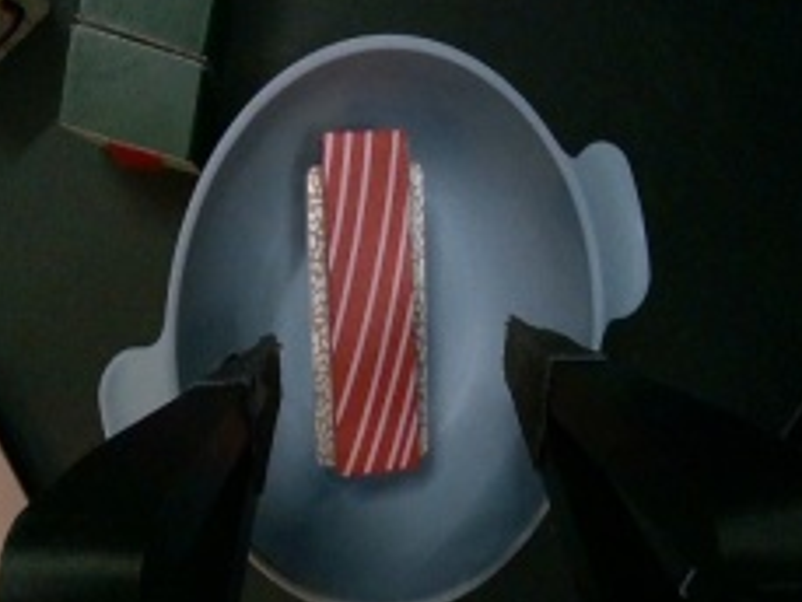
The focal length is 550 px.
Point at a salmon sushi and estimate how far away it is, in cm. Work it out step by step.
Location: (365, 309)
Opposite edges: (313, 304), (425, 304)
Size in pixels = 425 − 313 = 112 px
Real size ≈ 3.7 cm
Distance = focal length × real size ÷ size in pixels = 550 × 3.7 ÷ 112 = 18.2 cm
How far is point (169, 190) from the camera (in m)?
0.186
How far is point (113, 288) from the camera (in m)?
0.184
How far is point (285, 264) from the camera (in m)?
0.186
